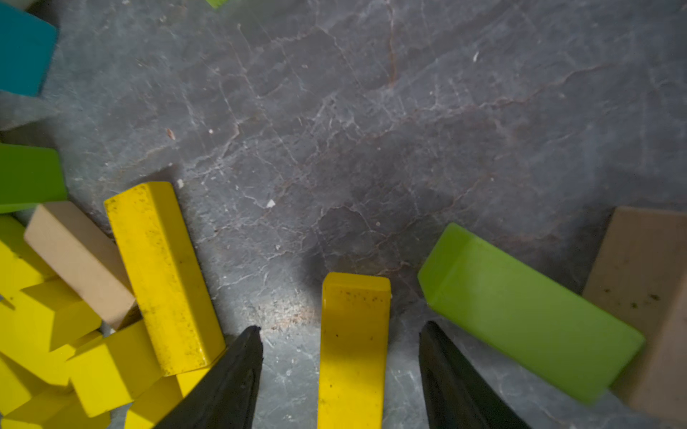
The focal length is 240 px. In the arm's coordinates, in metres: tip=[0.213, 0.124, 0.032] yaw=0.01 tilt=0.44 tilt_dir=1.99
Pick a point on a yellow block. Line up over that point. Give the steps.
Yellow block: pixel (356, 297)
Spot straight below the gripper: (343, 328)
Error right in the image ≈ 0.005 m
Error up in the image ≈ 0.014 m
Image right, in the arm's axes = (cos(yaw), sin(yaw)) = (cos(0.01), sin(0.01)) = (1.000, 0.010)
Image up, in the arm's axes = (-sin(yaw), cos(yaw)) = (-0.010, 1.000)
Move = error right · image right + error up · image up = 0.005 · (1.000, 0.010) + 0.014 · (-0.010, 1.000) = (0.005, 0.014) m
New position = tip + move = (0.213, 0.124) + (0.005, 0.014) = (0.218, 0.138) m
Length of the move = √(0.005² + 0.014²) = 0.015 m
Already lined up (within 0.02 m)? 0.015 < 0.02, so yes
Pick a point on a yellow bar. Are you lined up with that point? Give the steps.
Yellow bar: pixel (113, 368)
Spot straight below the gripper: (343, 328)
Error right in the image ≈ -0.105 m
Error up in the image ≈ -0.021 m
Image right, in the arm's axes = (cos(yaw), sin(yaw)) = (cos(0.01), sin(0.01)) = (1.000, 0.010)
Image up, in the arm's axes = (-sin(yaw), cos(yaw)) = (-0.010, 1.000)
Move = error right · image right + error up · image up = -0.105 · (1.000, 0.010) + (-0.021) · (-0.010, 1.000) = (-0.105, -0.022) m
New position = tip + move = (0.213, 0.124) + (-0.105, -0.022) = (0.108, 0.102) m
Length of the move = √((-0.105)² + (-0.022)²) = 0.107 m
Lined up (within 0.02 m)? 0.107 ≥ 0.02, so no
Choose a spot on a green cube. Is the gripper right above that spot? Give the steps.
Green cube: pixel (535, 320)
Spot straight below the gripper: (343, 328)
Error right in the image ≈ 0.065 m
Error up in the image ≈ 0.017 m
Image right, in the arm's axes = (cos(yaw), sin(yaw)) = (cos(0.01), sin(0.01)) = (1.000, 0.010)
Image up, in the arm's axes = (-sin(yaw), cos(yaw)) = (-0.010, 1.000)
Move = error right · image right + error up · image up = 0.065 · (1.000, 0.010) + 0.017 · (-0.010, 1.000) = (0.065, 0.018) m
New position = tip + move = (0.213, 0.124) + (0.065, 0.018) = (0.278, 0.142) m
Length of the move = √(0.065² + 0.018²) = 0.067 m
Lined up (within 0.02 m)? 0.067 ≥ 0.02, so no
